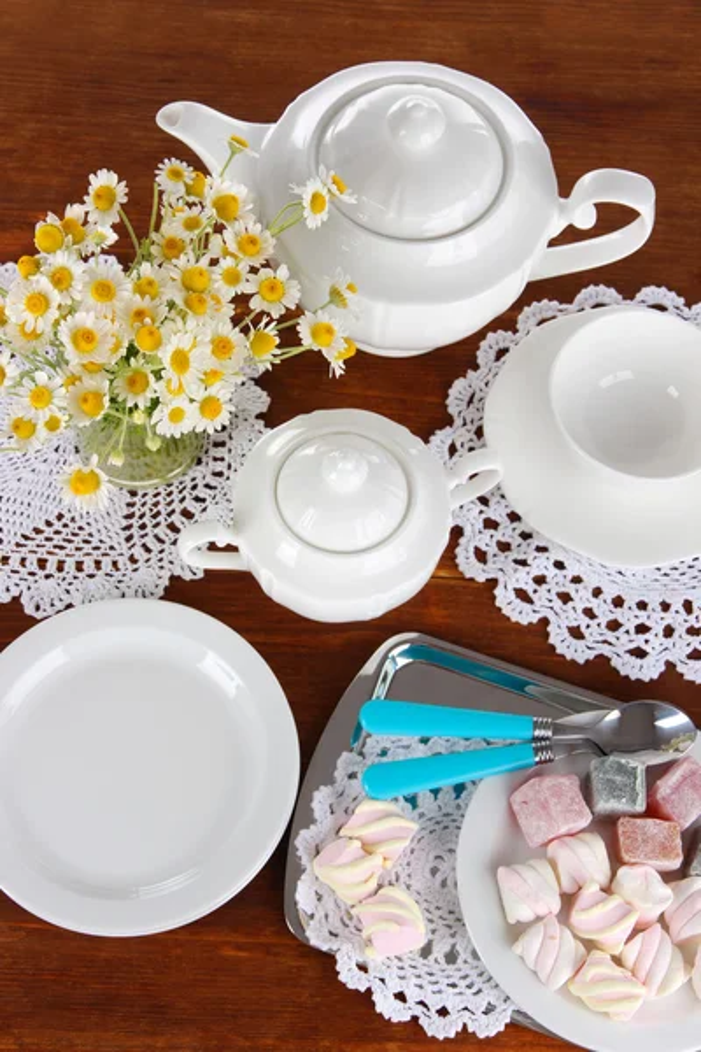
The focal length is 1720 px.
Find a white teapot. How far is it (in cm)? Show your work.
Location: (419, 199)
Edges: (160, 125), (633, 251)
Size in the image = sqrt((633 - 160)^2 + (251 - 125)^2) = 489 px
Real size: about 25.1 cm
Distance = focal length * real size / size in the image = 1720 * 25.1 / 489 = 88.3 cm
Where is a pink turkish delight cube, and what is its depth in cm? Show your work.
Location: (551, 809)
Edges: (516, 817), (584, 800)
Size in the image = sqrt((584 - 516)^2 + (817 - 800)^2) = 70 px
Real size: about 3.5 cm
Distance = focal length * real size / size in the image = 1720 * 3.5 / 70 = 86.0 cm
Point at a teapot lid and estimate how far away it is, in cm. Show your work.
Location: (414, 160)
Edges: (321, 132), (500, 186)
Size in the image = sqrt((500 - 321)^2 + (186 - 132)^2) = 187 px
Real size: about 9.4 cm
Distance = focal length * real size / size in the image = 1720 * 9.4 / 187 = 86.5 cm
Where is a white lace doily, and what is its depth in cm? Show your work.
Location: (430, 881)
Edges: (367, 740), (444, 1035)
Size in the image = sqrt((444 - 367)^2 + (1035 - 740)^2) = 305 px
Real size: about 15.0 cm
Distance = focal length * real size / size in the image = 1720 * 15.0 / 305 = 84.6 cm
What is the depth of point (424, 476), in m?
0.85
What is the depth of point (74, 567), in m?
0.93
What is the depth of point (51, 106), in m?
1.07
